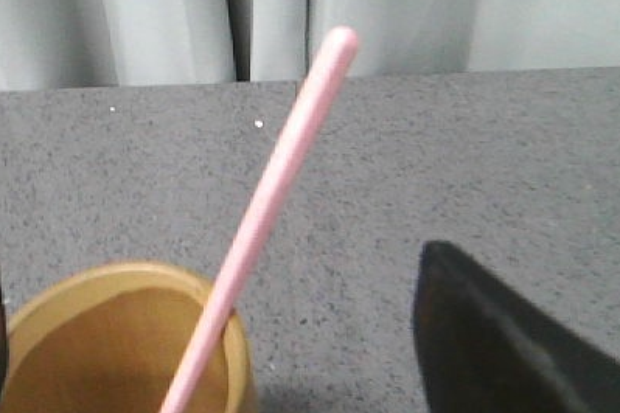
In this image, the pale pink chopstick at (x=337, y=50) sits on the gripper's right.
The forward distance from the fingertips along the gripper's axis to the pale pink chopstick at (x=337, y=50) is 3.6 inches.
